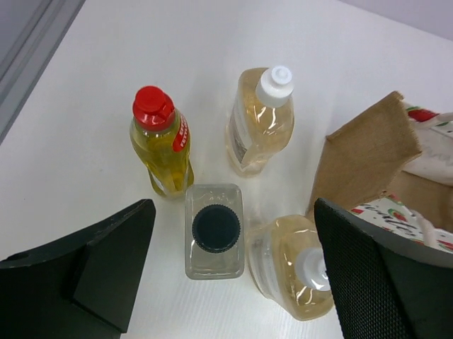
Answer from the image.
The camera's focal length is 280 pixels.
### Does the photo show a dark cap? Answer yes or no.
yes

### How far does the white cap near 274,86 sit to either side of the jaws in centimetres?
3.6 cm to the right

